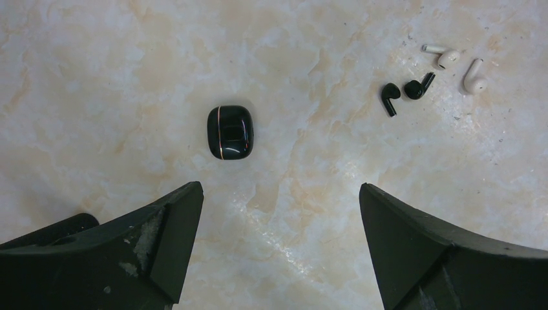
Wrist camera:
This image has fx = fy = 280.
Please report the distance between the lens and the surface at (423, 200). Reply in plain English.
=> 27.6 cm, roughly.
How far off is the surface at (444, 55) from whoever took this picture? Reply in plain English.
=> 25.1 cm from the camera.
depth of the surface at (295, 201)
Reply in plain English.
=> I'd estimate 29.1 cm.
what is distance between the surface at (362, 157) and the surface at (423, 200)
Reply in plain English.
=> Around 7.5 cm.
From this vantage point, how far off is the surface at (282, 66)? Reply in plain English.
=> I'd say 27.6 cm.
